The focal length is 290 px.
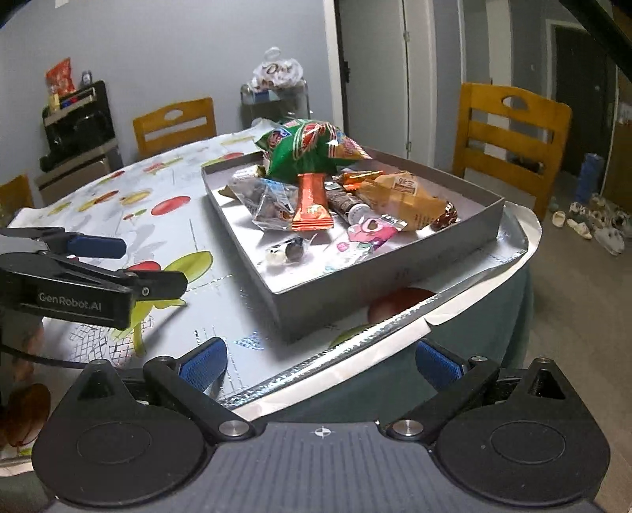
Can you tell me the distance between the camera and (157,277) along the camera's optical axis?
0.161 meters

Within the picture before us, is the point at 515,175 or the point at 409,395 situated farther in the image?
the point at 515,175

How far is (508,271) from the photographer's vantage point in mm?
185

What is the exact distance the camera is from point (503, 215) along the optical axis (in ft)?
0.675

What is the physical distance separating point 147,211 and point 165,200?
37mm

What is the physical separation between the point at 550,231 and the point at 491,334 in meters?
2.115

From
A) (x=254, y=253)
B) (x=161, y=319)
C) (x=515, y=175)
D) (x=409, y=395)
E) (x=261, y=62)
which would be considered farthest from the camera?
(x=261, y=62)

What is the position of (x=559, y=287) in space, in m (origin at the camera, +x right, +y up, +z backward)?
(1.288, -0.087, -1.212)

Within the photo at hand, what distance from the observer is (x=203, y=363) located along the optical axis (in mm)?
107

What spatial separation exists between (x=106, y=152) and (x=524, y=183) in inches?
66.45

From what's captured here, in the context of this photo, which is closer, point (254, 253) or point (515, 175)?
point (254, 253)

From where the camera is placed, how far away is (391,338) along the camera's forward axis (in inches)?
6.11

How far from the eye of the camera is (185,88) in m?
1.246

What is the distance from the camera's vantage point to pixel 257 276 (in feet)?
0.523

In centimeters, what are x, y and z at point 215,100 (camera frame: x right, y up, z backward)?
(-59.6, 95.0, -136.3)

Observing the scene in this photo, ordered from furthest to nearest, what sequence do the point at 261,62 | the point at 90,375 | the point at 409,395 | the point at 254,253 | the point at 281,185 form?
the point at 261,62 > the point at 281,185 > the point at 254,253 > the point at 409,395 > the point at 90,375

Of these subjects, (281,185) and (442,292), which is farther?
(281,185)

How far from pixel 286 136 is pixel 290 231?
142 mm

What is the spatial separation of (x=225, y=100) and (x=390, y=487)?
176.4 centimetres

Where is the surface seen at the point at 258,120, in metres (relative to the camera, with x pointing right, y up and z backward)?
(-0.183, 0.435, -0.761)

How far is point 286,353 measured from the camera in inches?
6.09

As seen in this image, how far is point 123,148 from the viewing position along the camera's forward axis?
124.7cm

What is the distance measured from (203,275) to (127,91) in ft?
5.266
